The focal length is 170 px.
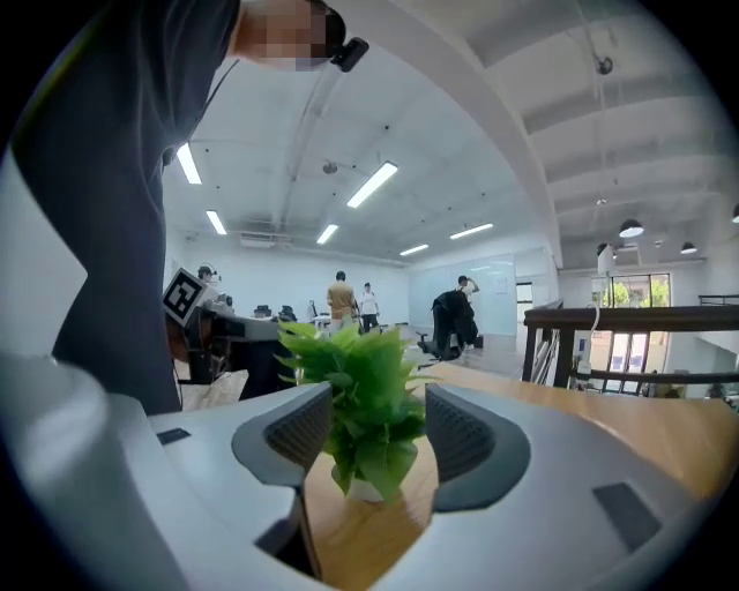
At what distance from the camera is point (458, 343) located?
80.08 inches

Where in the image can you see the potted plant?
(358,404)

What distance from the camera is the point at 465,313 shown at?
192.1 cm

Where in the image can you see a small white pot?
(363,488)

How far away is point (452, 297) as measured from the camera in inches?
75.67

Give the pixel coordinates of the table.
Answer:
(652, 429)

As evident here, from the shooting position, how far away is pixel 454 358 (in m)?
2.031

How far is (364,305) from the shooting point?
4900 mm
